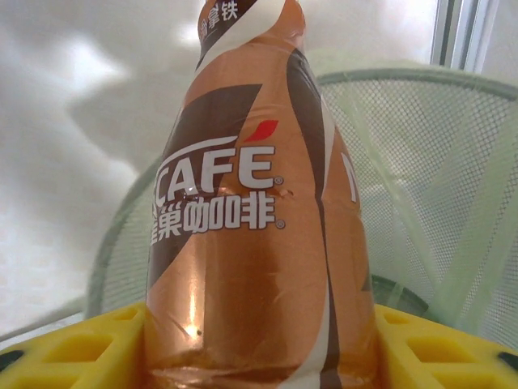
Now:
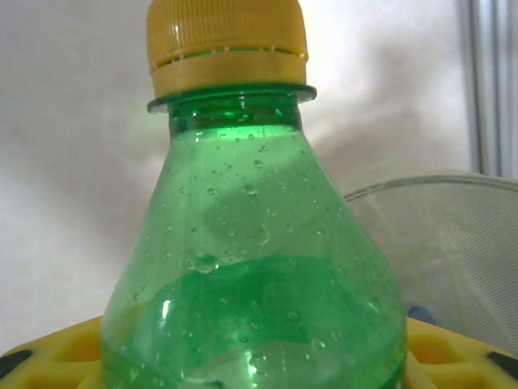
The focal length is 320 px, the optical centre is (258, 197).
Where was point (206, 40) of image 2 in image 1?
out of view
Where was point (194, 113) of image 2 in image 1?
moved
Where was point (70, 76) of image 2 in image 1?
out of view
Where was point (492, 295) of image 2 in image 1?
[428, 228]
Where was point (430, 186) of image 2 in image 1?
[378, 84]
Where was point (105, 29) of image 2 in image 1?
out of view
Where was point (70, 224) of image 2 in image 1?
out of view
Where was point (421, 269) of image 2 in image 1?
hidden
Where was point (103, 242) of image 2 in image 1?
out of view
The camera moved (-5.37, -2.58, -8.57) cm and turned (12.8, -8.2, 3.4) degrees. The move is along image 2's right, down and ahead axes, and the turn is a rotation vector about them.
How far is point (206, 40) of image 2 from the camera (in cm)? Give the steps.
In image 1: out of view, so can't triangulate
Depth ≈ 7.2 cm
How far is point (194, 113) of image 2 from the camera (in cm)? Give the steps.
In image 1: it moved, so can't triangulate
Depth ≈ 7.7 cm
